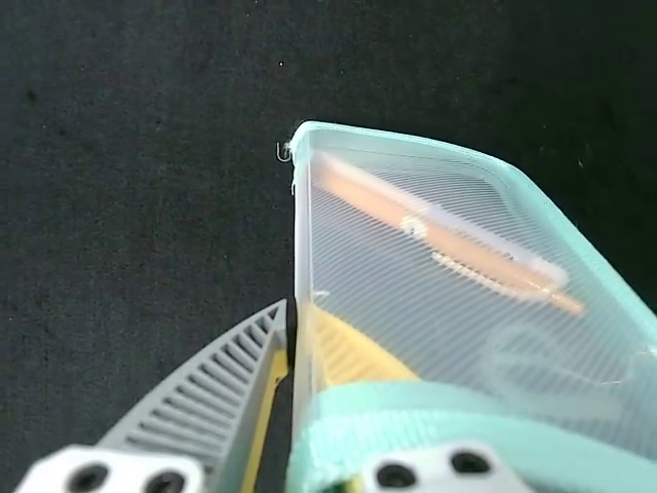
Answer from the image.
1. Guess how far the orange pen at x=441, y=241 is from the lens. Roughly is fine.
The orange pen at x=441, y=241 sits about 205 millimetres away.
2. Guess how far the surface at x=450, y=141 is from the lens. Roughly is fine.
The surface at x=450, y=141 sits about 251 millimetres away.
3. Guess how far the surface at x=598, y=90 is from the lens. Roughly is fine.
The surface at x=598, y=90 sits about 248 millimetres away.
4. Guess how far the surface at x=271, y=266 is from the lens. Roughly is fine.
The surface at x=271, y=266 sits about 257 millimetres away.
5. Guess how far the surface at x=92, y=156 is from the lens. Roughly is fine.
The surface at x=92, y=156 sits about 249 millimetres away.
